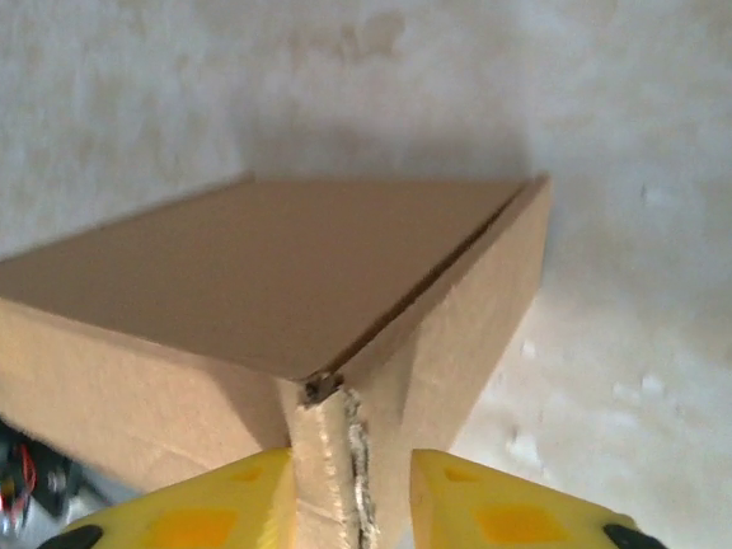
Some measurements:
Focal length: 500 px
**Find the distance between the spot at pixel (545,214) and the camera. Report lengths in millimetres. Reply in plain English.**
It's 209 millimetres away.

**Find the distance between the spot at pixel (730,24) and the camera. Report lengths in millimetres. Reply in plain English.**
It's 190 millimetres away.

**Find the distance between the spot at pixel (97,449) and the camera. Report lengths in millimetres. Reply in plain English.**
It's 131 millimetres away.

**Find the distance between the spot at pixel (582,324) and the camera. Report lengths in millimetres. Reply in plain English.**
It's 207 millimetres away.

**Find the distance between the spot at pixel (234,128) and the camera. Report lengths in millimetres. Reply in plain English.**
It's 310 millimetres away.

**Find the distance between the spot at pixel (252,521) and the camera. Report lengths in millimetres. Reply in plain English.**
It's 64 millimetres away.

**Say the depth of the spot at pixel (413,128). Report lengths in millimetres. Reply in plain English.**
Somewhere near 250 millimetres.

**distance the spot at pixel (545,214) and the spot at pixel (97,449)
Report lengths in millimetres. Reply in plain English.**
My estimate is 181 millimetres.

